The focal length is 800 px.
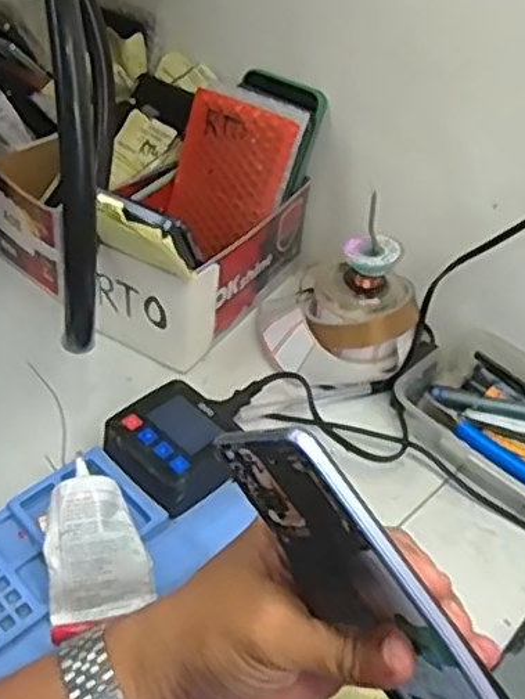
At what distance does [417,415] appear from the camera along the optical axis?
578mm

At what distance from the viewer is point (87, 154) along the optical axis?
0.388 meters

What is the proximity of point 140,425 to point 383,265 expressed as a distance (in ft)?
0.675

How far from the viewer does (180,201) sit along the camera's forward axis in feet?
2.087

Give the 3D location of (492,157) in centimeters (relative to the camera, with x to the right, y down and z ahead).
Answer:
(15.7, -13.5, 56.0)

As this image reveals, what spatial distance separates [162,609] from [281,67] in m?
0.442

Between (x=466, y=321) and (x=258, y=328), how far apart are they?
15.6 centimetres

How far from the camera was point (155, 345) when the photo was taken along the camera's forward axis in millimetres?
593

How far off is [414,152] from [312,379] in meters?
0.187

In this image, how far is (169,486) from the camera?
48.5 centimetres

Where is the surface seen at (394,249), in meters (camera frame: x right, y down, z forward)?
(0.093, -0.073, 0.582)

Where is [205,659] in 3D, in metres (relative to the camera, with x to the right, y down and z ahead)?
(-0.024, 0.121, 0.335)

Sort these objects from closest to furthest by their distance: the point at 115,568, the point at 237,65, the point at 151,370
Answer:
1. the point at 115,568
2. the point at 151,370
3. the point at 237,65

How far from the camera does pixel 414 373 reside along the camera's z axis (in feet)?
1.917

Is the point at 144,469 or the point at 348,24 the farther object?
the point at 348,24

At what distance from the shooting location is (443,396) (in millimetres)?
589

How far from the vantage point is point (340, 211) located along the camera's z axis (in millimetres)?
657

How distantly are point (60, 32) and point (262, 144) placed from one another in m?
0.236

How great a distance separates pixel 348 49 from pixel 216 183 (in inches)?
5.58

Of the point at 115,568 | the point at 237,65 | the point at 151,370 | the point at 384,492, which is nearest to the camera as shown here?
the point at 115,568

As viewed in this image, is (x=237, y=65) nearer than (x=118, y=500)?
No

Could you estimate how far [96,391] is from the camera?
0.588 metres
